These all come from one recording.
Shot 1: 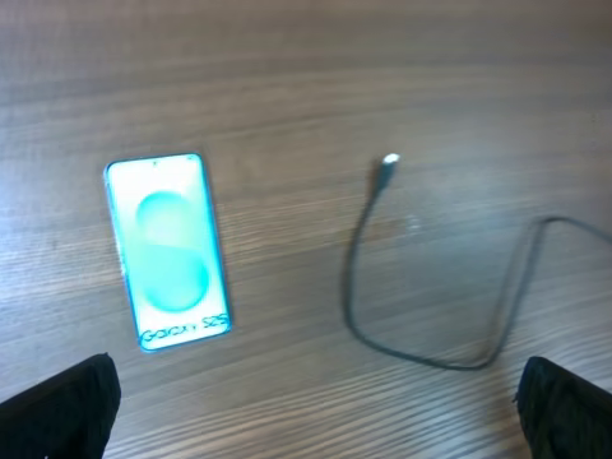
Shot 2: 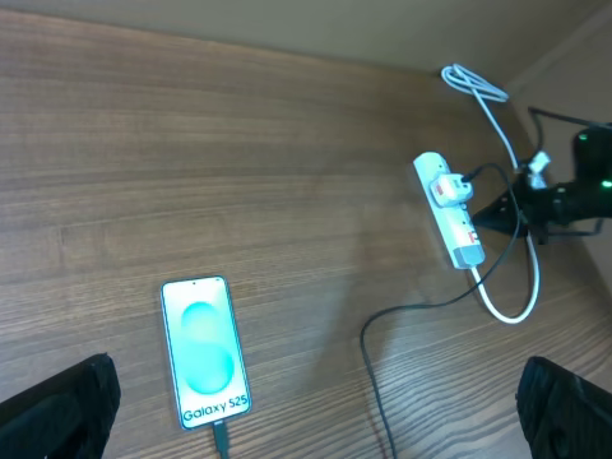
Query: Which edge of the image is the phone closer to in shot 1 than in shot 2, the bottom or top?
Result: top
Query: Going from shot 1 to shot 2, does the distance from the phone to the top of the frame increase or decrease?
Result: increase
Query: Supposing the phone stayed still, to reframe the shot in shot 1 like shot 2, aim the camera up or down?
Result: up
